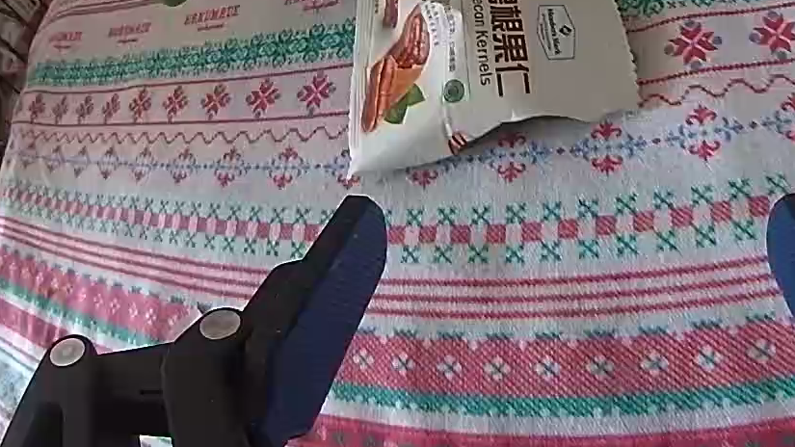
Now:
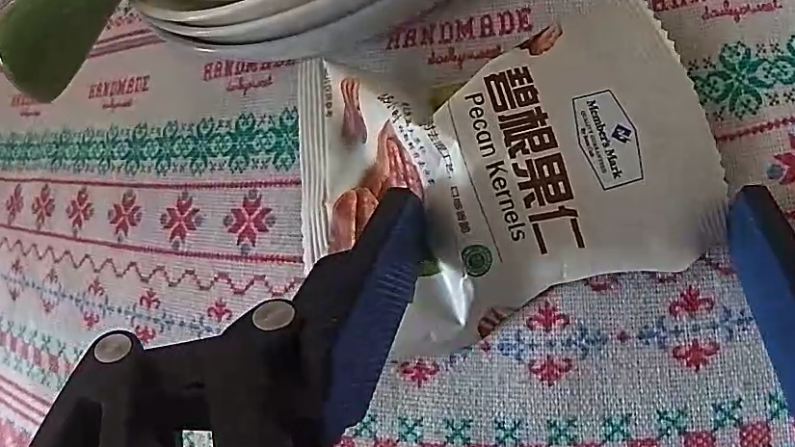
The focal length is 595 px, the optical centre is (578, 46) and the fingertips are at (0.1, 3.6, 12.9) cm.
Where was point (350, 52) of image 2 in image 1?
out of view
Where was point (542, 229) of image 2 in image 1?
[503, 77]
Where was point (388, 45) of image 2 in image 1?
out of view
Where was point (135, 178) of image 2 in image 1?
[225, 75]
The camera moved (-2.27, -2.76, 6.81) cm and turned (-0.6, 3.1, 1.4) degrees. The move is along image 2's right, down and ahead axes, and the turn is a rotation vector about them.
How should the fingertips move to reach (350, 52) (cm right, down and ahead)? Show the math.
Same point in image 1: out of view, so can't triangulate
Depth ~ 13.9 cm
Right of the camera ~ -5.6 cm
Down from the camera ~ 0.1 cm
From the fingertips = (right, down, depth) - fingertips = (-5.6, 0.1, 13.9) - (0.1, 3.6, 12.9) = (-5.7, -3.5, 1.0) cm
Would the fingertips close on that exact spot? no
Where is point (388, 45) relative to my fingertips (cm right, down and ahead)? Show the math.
Same point in image 1: out of view, so can't triangulate
Depth ~ 14.4 cm
Right of the camera ~ -4.8 cm
Down from the camera ~ 0.0 cm
From the fingertips = (right, down, depth) - fingertips = (-4.8, 0.0, 14.4) - (0.1, 3.6, 12.9) = (-4.9, -3.6, 1.5) cm
Would the fingertips close on that exact spot? no
